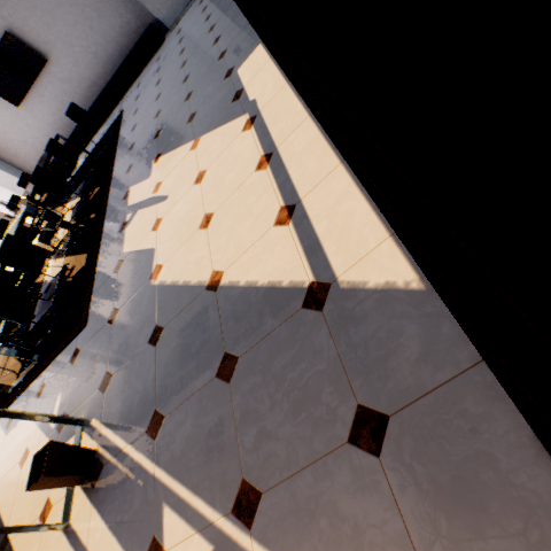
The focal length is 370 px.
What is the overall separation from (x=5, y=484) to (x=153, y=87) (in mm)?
6680

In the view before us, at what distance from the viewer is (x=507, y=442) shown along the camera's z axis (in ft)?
3.73

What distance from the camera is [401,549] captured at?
4.10 ft

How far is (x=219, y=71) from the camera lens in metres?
4.87

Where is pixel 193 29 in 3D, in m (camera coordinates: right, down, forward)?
(-1.54, -4.71, 7.09)

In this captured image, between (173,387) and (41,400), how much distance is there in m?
2.64

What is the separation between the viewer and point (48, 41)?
8.67 m

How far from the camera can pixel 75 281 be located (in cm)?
542

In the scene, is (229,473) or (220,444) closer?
(229,473)

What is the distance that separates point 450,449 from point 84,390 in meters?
3.45

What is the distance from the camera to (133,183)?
18.0ft

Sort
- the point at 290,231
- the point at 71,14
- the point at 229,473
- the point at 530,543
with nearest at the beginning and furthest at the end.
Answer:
the point at 530,543
the point at 229,473
the point at 290,231
the point at 71,14

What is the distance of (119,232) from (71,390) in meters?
2.01

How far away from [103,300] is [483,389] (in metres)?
4.07

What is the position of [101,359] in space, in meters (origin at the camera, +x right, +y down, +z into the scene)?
(-1.63, 0.79, 3.70)

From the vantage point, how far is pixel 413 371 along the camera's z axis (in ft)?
4.77

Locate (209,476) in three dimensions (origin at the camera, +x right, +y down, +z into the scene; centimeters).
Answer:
(-35, 108, 205)

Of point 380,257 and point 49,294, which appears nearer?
point 380,257

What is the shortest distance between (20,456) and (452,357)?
460 centimetres

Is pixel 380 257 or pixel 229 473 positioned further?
pixel 229 473

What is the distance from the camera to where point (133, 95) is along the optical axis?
27.7 feet

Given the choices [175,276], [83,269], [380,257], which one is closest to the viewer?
[380,257]

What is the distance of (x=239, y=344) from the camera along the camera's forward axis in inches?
91.3
